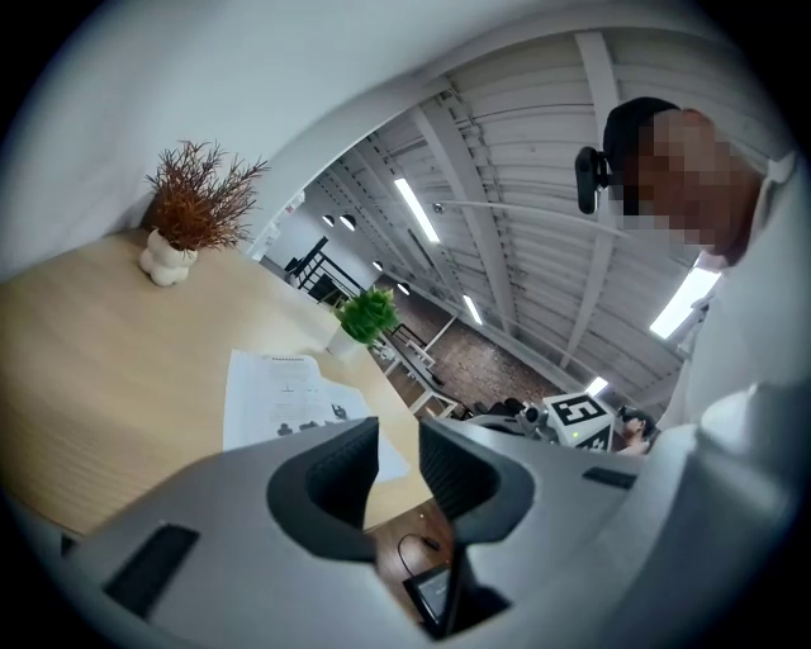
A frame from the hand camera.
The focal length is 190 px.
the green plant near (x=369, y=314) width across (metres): 0.20
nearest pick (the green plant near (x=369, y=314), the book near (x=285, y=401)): book
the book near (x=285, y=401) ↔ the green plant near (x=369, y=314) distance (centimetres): 38
